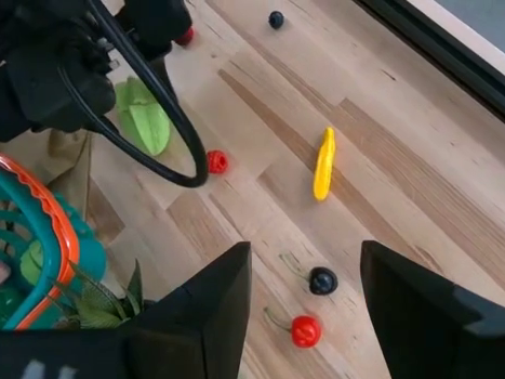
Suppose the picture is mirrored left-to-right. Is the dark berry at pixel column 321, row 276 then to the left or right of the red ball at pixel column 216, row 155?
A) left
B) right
A

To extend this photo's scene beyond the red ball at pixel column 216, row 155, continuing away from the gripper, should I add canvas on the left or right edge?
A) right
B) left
B

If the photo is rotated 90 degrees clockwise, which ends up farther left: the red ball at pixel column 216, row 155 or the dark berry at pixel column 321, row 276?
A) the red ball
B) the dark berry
B

